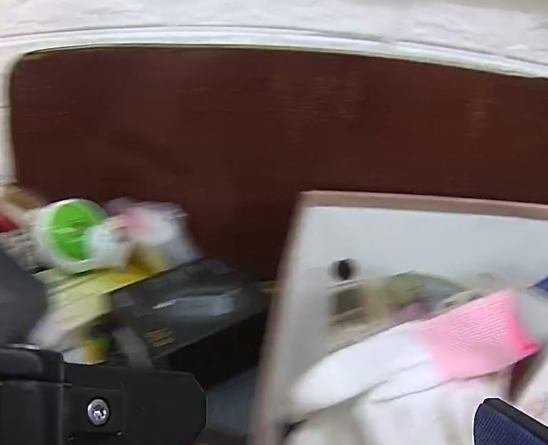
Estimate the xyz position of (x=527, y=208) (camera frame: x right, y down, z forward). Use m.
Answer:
(0.224, -0.016, 0.436)

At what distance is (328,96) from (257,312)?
0.201 meters

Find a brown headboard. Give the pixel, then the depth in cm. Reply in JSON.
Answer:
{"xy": [397, 134], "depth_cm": 44.8}

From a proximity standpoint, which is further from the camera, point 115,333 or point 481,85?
point 481,85

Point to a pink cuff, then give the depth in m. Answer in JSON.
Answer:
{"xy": [482, 336], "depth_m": 0.279}

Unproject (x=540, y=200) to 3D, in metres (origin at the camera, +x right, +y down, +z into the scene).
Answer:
(0.242, -0.024, 0.444)

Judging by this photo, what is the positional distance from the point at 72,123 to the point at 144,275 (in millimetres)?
169

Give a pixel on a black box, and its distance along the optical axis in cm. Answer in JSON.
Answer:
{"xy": [184, 311], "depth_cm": 35.8}

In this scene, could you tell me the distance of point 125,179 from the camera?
19.55 inches

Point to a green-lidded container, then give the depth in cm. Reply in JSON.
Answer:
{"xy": [70, 233], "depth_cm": 41.3}

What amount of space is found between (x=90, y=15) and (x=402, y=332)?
40.5 centimetres

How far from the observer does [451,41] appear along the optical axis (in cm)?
44.2

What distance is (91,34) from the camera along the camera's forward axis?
473mm

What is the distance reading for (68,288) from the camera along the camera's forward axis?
1.334ft

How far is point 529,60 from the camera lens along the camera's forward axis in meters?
0.438

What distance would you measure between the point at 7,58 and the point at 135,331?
1.118 feet

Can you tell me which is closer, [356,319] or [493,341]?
[493,341]

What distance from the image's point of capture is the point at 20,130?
49.7 cm

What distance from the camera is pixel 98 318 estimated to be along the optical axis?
397 mm

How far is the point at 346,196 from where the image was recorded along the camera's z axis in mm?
455

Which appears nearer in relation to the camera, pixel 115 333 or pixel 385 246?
pixel 115 333
